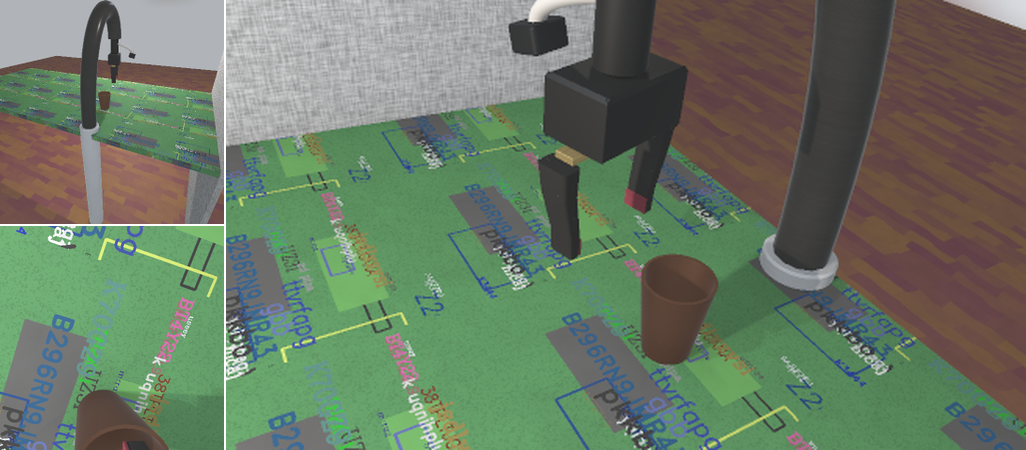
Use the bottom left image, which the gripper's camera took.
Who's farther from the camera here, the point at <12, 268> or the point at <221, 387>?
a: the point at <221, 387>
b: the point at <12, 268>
a: the point at <221, 387>
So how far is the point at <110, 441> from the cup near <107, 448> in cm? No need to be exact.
1cm
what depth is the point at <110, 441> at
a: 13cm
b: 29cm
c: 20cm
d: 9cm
b: 29cm
